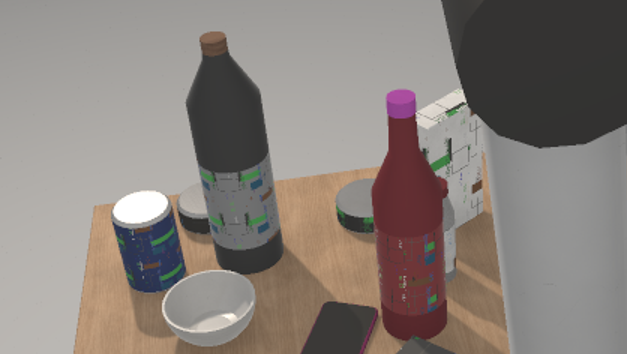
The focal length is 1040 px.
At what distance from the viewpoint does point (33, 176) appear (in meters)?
2.773

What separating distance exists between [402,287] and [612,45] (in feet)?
2.236

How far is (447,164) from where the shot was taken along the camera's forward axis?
1.276m

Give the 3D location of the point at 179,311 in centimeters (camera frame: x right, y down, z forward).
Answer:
(-15.9, 15.9, 123.7)

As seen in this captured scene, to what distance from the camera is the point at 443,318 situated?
1184 millimetres

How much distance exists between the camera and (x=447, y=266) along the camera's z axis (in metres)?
1.245

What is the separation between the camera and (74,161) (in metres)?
2.814

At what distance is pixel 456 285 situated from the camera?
125.2 cm

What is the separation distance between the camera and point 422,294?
3.747 feet

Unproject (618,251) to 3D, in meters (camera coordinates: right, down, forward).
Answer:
(0.174, 0.042, 0.586)

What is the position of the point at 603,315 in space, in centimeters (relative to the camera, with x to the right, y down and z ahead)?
(17.0, 8.1, 60.4)

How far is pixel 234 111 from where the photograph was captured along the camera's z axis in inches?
46.57

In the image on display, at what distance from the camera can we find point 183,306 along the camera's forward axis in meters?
1.243
